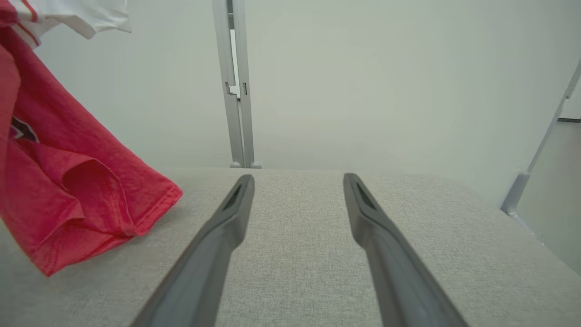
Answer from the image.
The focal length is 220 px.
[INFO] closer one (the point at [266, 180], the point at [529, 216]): The point at [266, 180]
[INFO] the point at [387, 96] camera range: 0.665 meters
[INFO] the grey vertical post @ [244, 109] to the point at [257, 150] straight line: 0.145 meters
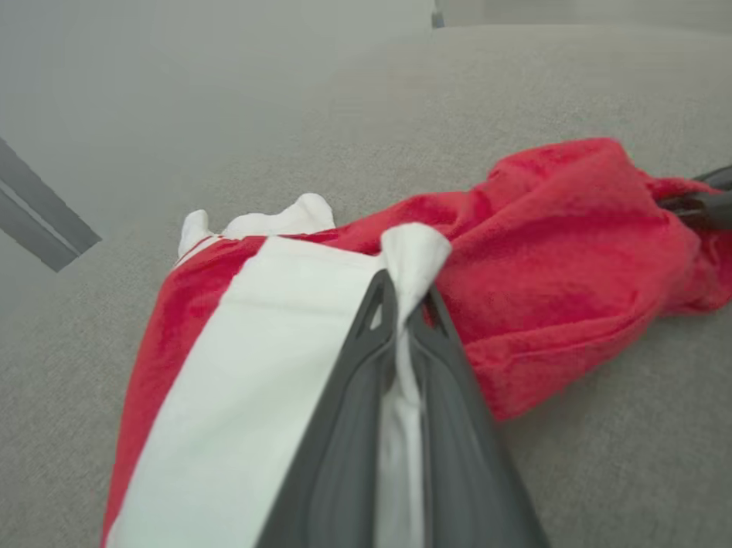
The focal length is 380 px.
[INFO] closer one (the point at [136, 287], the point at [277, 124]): The point at [136, 287]
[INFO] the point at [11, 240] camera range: 0.519 meters
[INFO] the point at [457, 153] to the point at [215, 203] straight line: 0.198 meters
